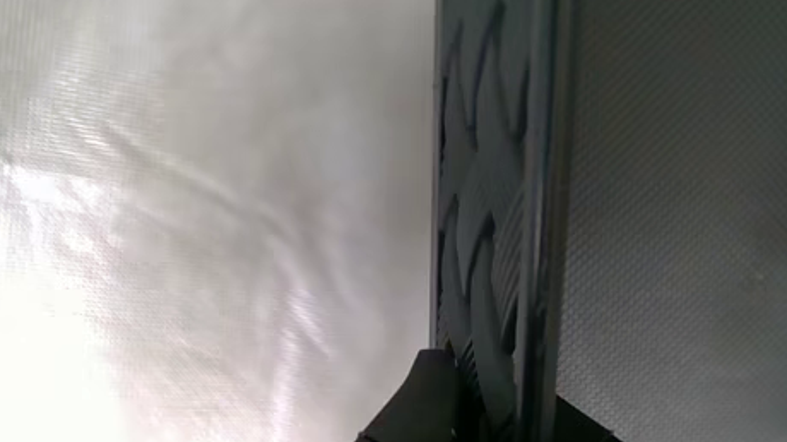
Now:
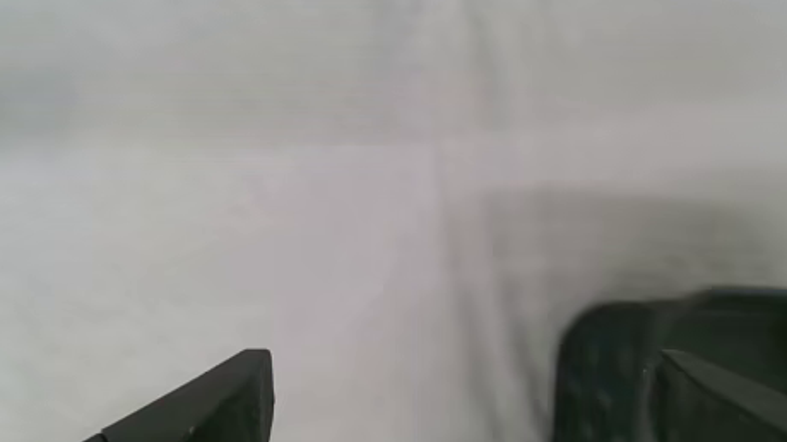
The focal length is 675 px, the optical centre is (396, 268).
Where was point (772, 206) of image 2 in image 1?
out of view
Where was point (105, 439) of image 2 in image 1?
on the gripper
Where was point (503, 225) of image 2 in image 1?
out of view
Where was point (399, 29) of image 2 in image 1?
out of view
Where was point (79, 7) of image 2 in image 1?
out of view
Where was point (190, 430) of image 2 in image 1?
on the gripper
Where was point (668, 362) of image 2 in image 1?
on the gripper
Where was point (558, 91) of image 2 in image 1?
out of view
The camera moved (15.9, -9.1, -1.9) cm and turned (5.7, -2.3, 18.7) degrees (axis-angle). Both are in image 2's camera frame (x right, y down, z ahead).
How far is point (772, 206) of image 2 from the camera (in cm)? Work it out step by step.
In image 1: out of view, so can't triangulate
Depth by eye ≈ 27.5 cm
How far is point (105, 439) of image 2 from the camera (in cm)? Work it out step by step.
In image 1: it moves with the camera, so can't triangulate
Depth by eye ≈ 7.2 cm
